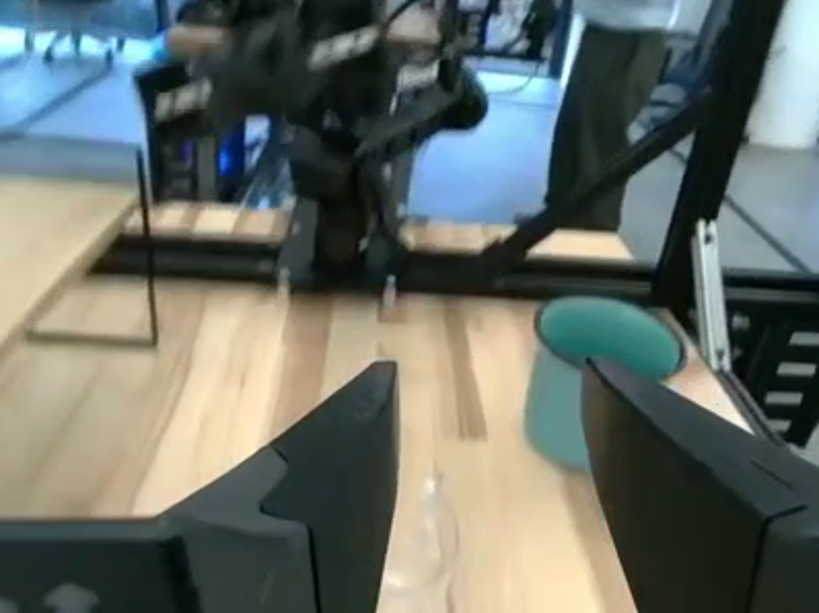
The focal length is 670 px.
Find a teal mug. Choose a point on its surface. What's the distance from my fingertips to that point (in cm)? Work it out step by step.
Where the fingertips would meet: at (488, 389), depth: about 11.0 cm
Teal mug: at (587, 328), depth: about 52.9 cm
Ahead = object depth - fingertip depth = 52.9 - 11.0 = 41.9 cm
Right of the fingertips: about 11.7 cm
Down from the fingertips: about 2.5 cm
Straight-line distance = sqrt(ahead^2 + right^2 + down^2) = sqrt(41.9^2 + 11.7^2 + 2.5^2) = 43.6 cm
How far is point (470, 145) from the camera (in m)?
3.695
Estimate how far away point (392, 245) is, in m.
0.708
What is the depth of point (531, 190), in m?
3.159
